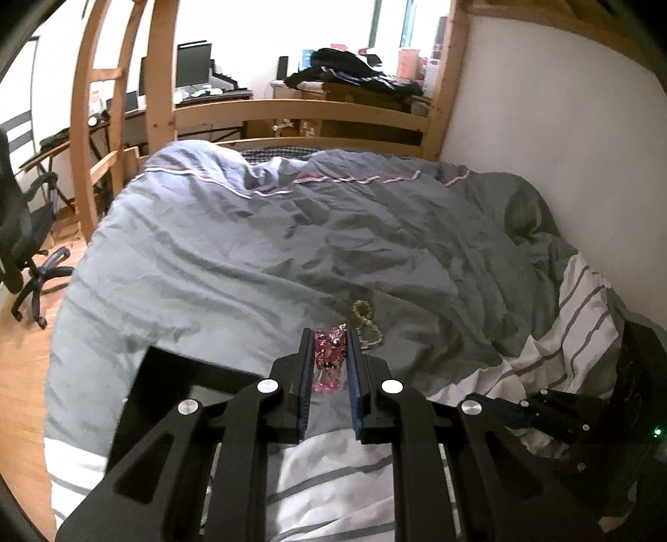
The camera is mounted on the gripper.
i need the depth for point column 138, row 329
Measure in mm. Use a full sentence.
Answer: In this image, the depth of point column 138, row 329 is roughly 239 mm.
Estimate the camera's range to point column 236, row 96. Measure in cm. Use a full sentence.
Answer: Point column 236, row 96 lies at roughly 122.9 cm from the camera.
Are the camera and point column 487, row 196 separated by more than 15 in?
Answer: Yep.
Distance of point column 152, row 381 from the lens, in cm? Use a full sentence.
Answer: The camera is separated from point column 152, row 381 by 18.4 cm.
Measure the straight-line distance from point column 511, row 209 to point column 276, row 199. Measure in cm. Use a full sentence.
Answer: The distance separating point column 511, row 209 and point column 276, row 199 is roughly 58.2 cm.
